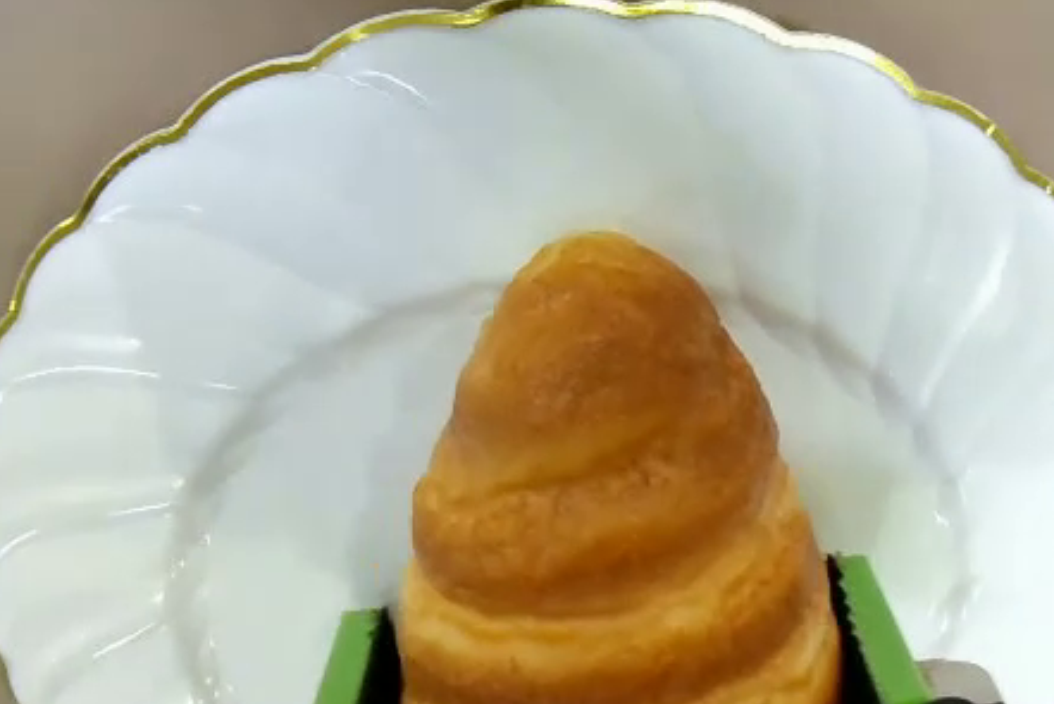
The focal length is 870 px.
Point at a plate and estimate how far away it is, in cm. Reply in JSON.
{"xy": [222, 363], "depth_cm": 11.9}
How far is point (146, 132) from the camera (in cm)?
11.5
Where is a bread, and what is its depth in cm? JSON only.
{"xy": [618, 638], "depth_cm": 10.2}
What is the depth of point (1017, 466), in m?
0.126
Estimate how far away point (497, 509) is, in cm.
10.3
